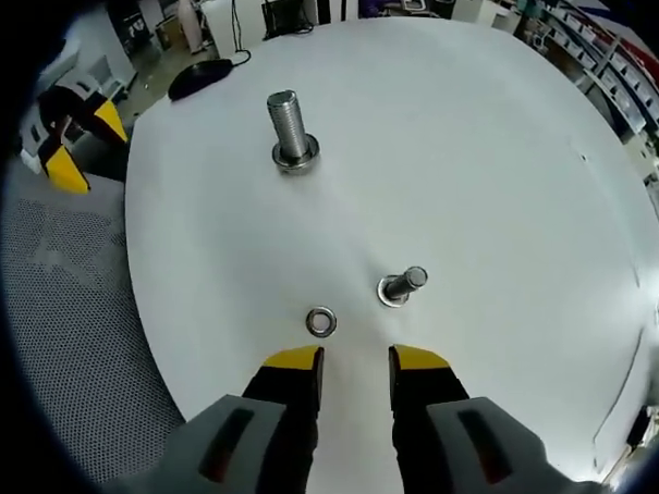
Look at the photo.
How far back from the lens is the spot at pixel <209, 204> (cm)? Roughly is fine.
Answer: 17 centimetres
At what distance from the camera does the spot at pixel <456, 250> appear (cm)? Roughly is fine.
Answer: 15 centimetres
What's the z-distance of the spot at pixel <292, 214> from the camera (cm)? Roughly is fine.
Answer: 16 centimetres
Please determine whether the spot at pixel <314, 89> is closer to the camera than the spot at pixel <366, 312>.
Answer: no
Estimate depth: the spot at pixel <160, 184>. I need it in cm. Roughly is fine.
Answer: 19 centimetres
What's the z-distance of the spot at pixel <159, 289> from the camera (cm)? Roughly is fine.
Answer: 15 centimetres
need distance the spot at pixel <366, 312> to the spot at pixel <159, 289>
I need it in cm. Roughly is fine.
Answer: 17 centimetres
